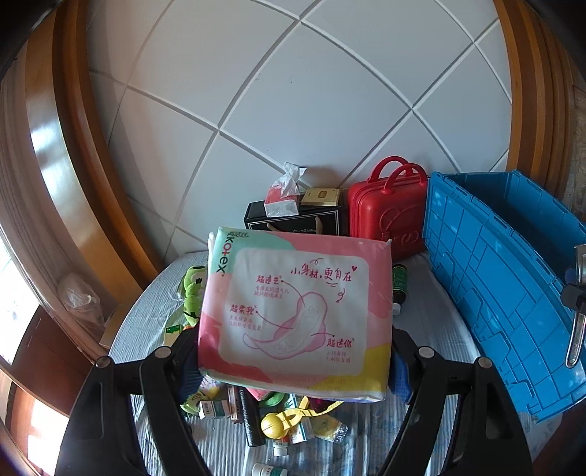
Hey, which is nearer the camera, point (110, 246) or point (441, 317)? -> point (441, 317)
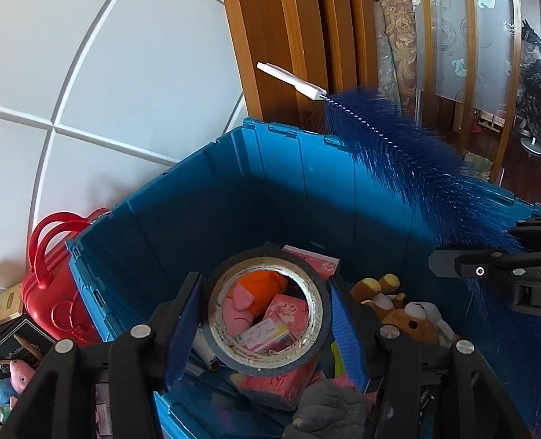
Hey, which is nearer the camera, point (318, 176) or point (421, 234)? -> point (421, 234)
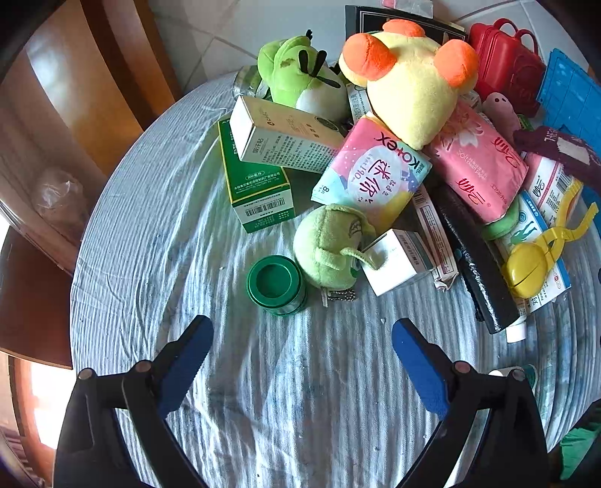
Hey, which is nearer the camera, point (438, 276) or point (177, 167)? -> point (438, 276)
